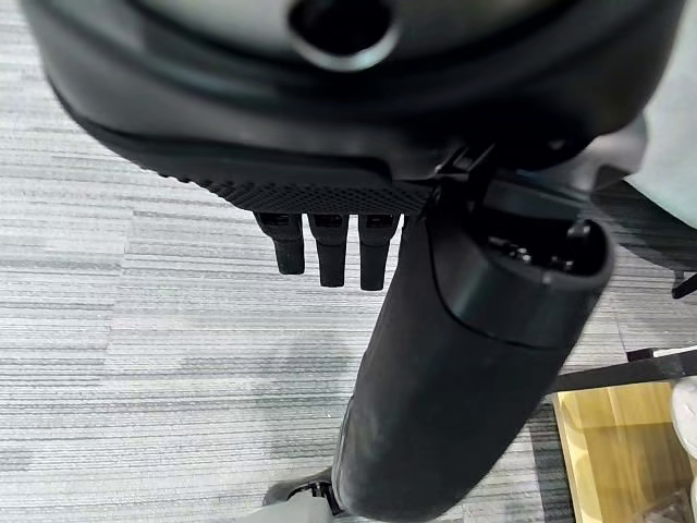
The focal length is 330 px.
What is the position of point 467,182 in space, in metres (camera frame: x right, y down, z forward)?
(0.019, -0.017, 0.062)

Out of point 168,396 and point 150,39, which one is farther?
point 168,396

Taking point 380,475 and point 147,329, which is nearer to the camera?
point 380,475

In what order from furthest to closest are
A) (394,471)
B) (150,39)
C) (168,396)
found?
1. (168,396)
2. (394,471)
3. (150,39)

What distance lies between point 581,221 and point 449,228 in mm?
28

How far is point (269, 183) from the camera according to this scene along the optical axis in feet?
0.24

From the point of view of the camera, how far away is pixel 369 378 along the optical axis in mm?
66

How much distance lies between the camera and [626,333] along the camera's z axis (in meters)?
0.64

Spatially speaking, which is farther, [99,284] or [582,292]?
[99,284]

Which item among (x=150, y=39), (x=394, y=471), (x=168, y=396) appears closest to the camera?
(x=150, y=39)

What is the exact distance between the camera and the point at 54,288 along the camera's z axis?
0.52m

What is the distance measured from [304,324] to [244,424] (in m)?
0.17

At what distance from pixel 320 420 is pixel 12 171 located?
2.229 feet

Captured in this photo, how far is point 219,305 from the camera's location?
0.55 m

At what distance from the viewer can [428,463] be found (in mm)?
63

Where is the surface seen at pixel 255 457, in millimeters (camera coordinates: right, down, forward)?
(-162, 271, 488)

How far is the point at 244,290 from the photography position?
0.56m

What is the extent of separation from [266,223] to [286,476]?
19.08 inches

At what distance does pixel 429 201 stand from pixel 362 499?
6.8cm

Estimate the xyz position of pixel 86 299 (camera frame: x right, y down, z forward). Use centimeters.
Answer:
(-44.0, 3.9, 51.9)

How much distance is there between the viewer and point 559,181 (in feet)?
0.19

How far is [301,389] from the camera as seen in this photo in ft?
1.72

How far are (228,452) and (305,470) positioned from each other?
0.384 ft
